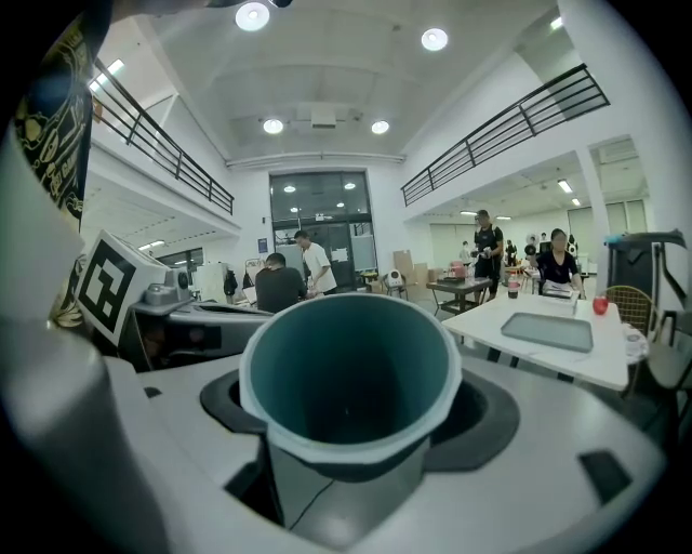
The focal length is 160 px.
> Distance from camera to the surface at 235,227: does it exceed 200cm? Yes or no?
yes
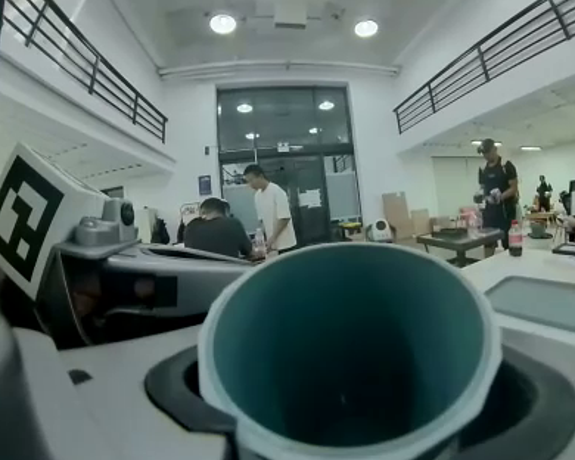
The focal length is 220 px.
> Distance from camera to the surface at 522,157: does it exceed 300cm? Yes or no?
yes
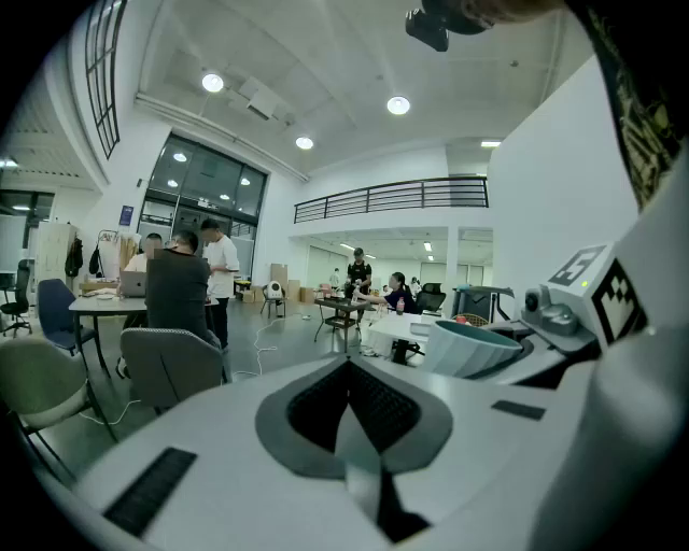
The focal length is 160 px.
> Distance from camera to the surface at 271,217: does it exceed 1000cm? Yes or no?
no
